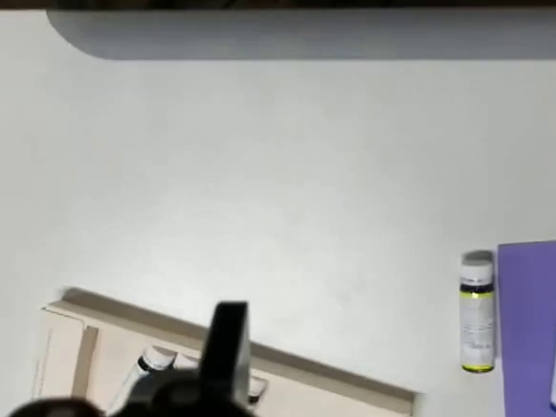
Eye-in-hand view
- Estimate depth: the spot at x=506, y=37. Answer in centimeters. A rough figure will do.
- Approximately 47cm
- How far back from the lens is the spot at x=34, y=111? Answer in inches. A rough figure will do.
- Approximately 21in
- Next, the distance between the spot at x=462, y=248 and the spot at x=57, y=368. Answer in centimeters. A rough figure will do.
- Approximately 31cm
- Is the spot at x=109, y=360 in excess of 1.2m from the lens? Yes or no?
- No
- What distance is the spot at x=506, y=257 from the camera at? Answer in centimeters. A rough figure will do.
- Approximately 49cm
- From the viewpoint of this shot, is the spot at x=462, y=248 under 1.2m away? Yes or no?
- Yes
